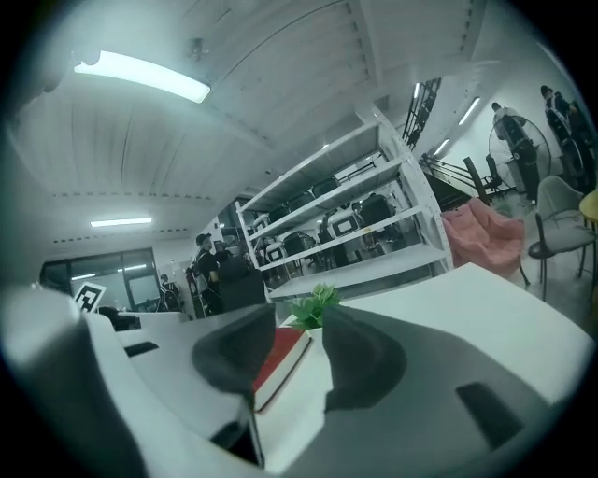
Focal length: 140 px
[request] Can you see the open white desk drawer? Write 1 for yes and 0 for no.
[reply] 0
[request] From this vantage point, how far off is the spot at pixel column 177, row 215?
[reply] Roughly 2.72 m from the viewpoint.
